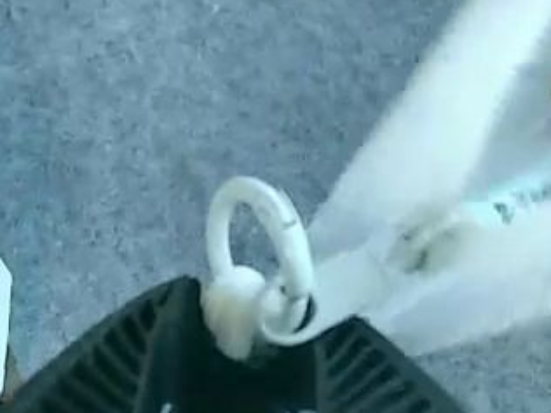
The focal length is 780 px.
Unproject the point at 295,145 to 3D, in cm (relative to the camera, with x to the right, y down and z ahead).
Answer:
(0.8, -2.3, 29.3)

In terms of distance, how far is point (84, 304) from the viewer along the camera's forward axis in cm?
26.0

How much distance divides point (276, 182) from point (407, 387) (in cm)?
18.8

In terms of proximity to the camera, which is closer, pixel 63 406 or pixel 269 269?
pixel 63 406

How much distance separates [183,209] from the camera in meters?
0.279

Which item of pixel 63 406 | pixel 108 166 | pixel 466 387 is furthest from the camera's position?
pixel 108 166

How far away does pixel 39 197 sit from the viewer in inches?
11.13

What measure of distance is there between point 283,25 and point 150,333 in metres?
0.235

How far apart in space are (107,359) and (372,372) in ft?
0.113

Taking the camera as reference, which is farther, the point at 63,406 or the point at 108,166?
the point at 108,166

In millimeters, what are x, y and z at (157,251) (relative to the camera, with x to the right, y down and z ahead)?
(-40, 15, 270)

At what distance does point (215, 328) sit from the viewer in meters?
0.119

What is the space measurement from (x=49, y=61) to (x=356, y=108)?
126 mm

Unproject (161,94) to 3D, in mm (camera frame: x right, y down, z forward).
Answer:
(-45, -44, 307)

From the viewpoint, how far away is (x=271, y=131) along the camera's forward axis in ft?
0.975

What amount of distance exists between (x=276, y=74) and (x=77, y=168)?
86mm

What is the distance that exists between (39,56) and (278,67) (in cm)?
9.8

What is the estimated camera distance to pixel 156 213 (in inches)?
10.96

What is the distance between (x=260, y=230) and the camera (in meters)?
0.273

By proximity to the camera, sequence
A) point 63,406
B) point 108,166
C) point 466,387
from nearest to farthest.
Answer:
1. point 63,406
2. point 466,387
3. point 108,166

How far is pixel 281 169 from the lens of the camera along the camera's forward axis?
0.287 m

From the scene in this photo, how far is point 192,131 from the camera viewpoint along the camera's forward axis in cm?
29.8
